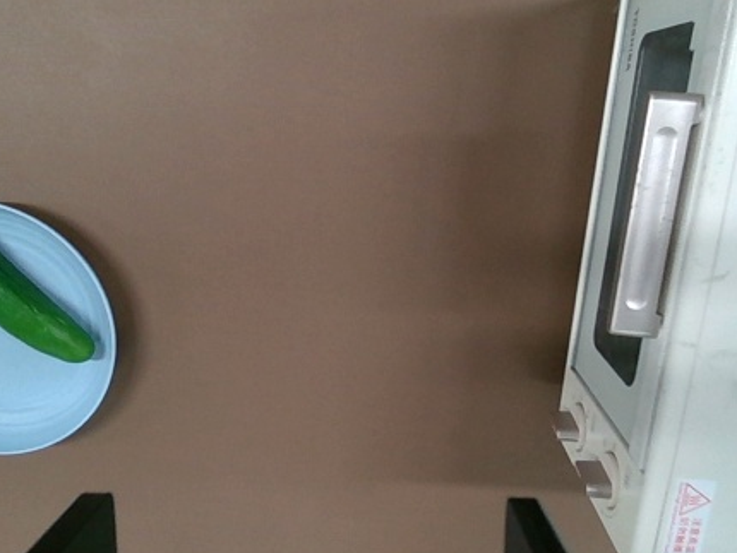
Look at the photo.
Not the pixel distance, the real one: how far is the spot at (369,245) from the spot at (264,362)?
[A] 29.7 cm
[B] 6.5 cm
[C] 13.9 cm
C

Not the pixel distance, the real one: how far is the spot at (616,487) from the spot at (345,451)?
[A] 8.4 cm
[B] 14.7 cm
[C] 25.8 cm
C

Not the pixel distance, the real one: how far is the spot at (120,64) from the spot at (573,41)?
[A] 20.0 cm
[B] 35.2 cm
B

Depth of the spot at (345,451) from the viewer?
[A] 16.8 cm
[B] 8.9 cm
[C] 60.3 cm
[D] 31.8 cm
C

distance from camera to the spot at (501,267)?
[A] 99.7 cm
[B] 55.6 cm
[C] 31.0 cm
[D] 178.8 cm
B

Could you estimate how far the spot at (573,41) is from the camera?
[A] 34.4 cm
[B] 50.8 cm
B

